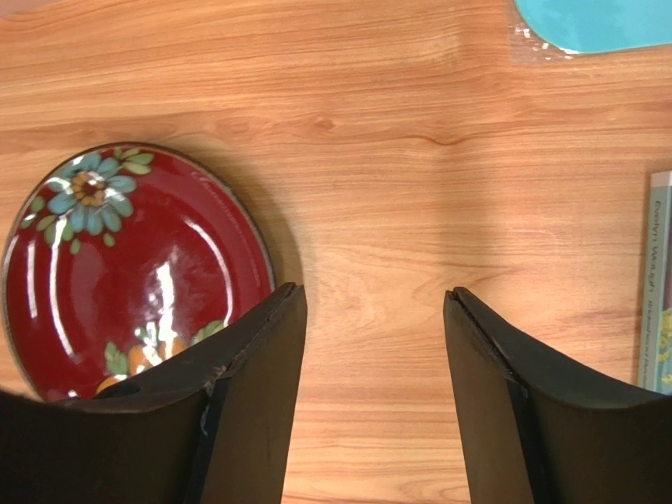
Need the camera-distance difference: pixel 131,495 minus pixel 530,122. -165 mm
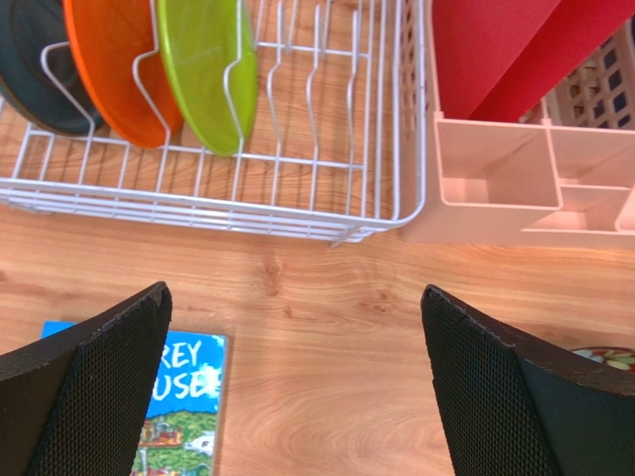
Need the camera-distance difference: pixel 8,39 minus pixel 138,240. -81 mm
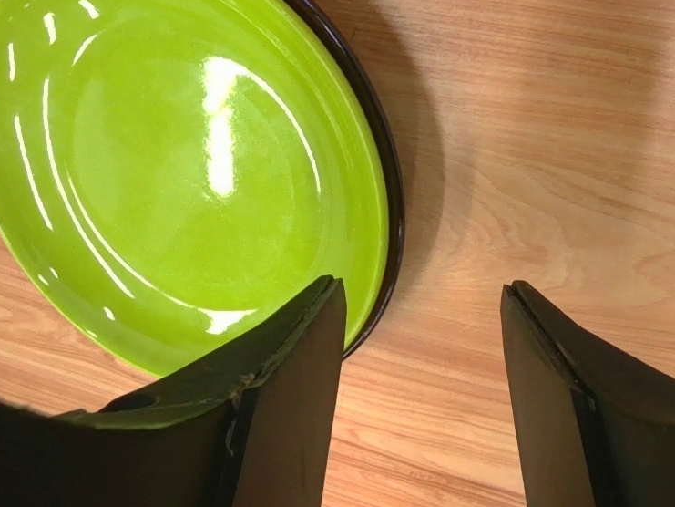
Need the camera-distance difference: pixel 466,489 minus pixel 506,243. 53 mm
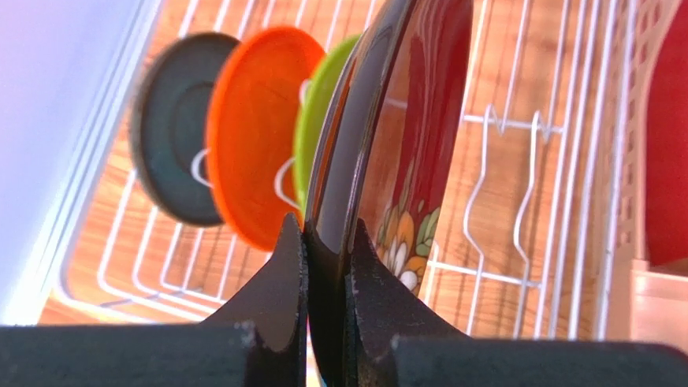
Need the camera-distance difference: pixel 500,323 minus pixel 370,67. 244 mm
